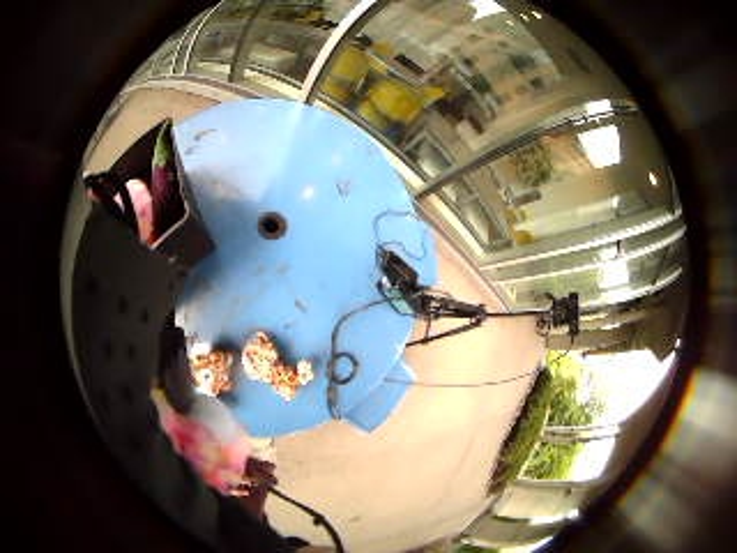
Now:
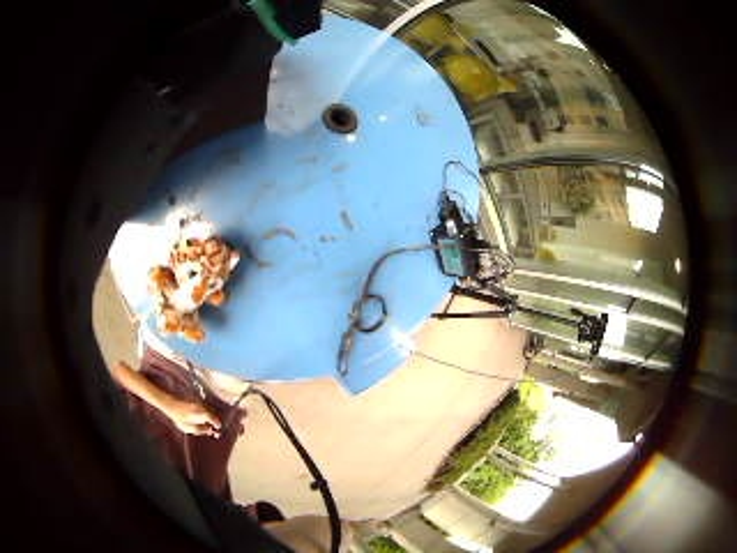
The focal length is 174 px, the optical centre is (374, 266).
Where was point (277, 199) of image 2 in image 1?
[246, 307]
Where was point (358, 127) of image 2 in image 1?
[288, 226]
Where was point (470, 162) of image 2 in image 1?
[402, 203]
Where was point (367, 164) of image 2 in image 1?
[303, 255]
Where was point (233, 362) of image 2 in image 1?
[254, 425]
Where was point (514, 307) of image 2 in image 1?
[485, 312]
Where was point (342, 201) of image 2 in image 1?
[293, 292]
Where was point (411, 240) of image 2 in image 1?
[358, 301]
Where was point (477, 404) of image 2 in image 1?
[509, 397]
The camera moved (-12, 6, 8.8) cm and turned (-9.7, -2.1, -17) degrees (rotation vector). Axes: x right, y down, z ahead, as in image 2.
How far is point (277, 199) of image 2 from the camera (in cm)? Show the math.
Same point in image 1: (246, 307)
Lens distortion: too large to triangulate
Depth by eye ~ 24.8 cm
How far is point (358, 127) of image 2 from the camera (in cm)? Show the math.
Same point in image 1: (288, 226)
Lens distortion: too large to triangulate
Depth by eye ~ 29.4 cm
